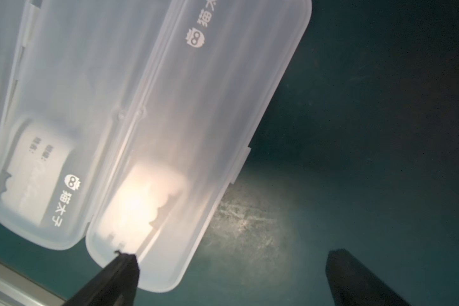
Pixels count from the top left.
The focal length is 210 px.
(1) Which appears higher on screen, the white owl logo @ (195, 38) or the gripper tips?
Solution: the white owl logo @ (195, 38)
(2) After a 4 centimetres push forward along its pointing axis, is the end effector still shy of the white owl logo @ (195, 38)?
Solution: yes
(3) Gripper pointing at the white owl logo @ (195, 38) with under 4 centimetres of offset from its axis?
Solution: no
